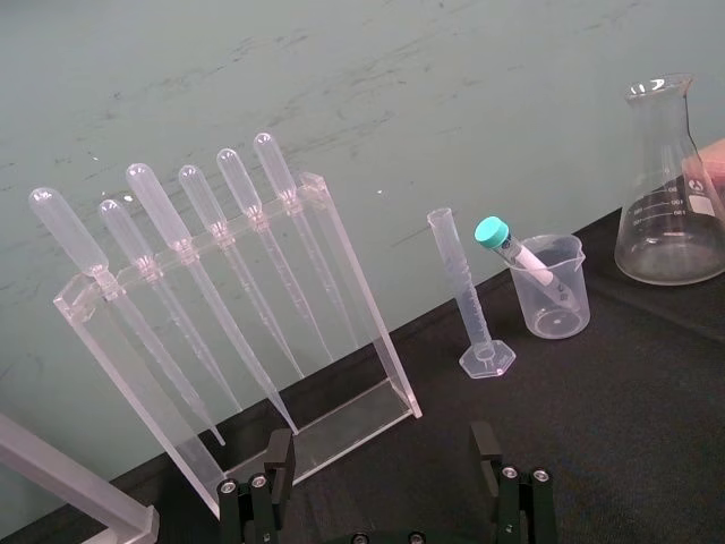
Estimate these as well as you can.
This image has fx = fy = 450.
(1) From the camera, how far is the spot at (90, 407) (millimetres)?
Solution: ~601 millimetres
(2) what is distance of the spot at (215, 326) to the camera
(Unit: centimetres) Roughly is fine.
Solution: ~60 centimetres
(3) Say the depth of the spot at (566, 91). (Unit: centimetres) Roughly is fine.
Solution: ~68 centimetres
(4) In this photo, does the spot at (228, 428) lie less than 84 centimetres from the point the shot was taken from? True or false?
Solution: True
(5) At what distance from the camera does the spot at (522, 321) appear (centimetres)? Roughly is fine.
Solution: ~36 centimetres
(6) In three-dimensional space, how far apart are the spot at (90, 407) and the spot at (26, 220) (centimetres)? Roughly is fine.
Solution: ~26 centimetres
